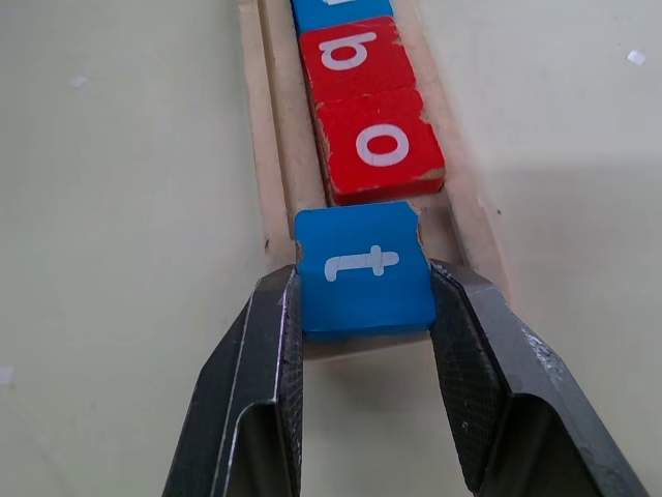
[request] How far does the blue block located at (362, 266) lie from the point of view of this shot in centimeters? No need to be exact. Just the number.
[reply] 9
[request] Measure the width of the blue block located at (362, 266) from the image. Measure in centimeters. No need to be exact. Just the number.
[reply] 3
